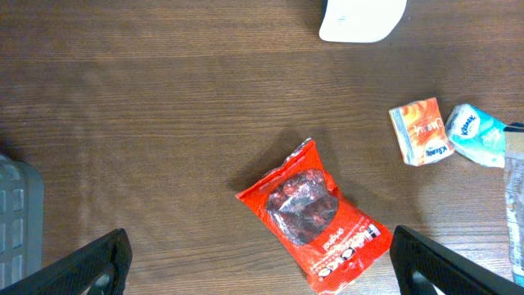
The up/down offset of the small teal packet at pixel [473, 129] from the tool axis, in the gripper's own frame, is 52 millimetres down.
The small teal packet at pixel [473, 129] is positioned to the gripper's right.
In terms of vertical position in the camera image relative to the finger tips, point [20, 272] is further down.
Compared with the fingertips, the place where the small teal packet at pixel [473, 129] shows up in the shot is higher.
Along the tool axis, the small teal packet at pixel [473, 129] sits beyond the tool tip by 237 millimetres.
